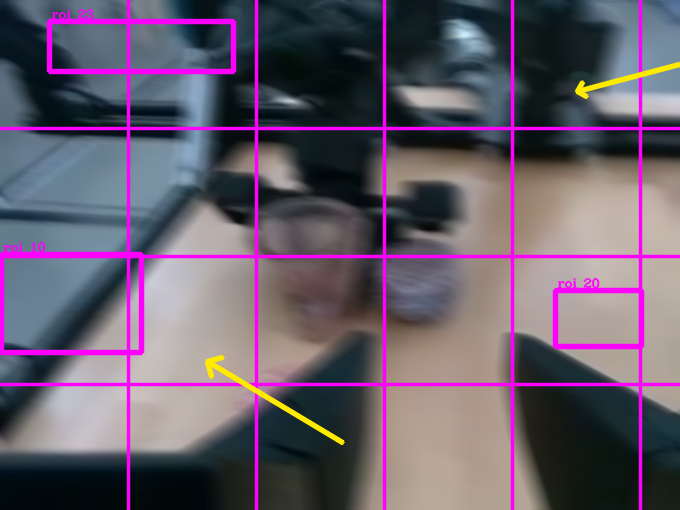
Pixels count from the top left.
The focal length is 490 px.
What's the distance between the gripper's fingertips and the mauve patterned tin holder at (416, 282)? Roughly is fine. Around 238 mm
